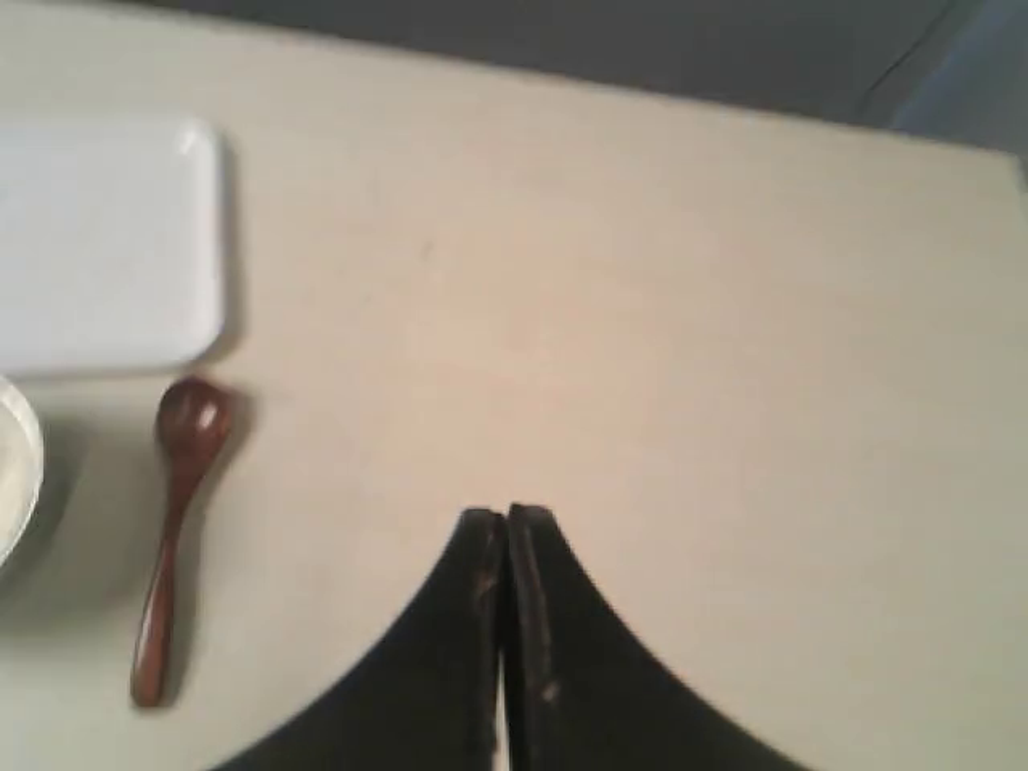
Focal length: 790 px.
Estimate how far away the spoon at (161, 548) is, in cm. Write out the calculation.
True span ≈ 14.6 cm
Opposite edges: (133, 662), (203, 381)
Span in pixels = √((203 - 133)² + (662 - 381)²) = 290 px
Distance = focal length · true span / span in pixels = 790 · 14.6 / 290 = 39.8 cm
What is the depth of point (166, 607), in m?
0.40
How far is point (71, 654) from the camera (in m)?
0.39
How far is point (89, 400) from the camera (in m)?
0.45
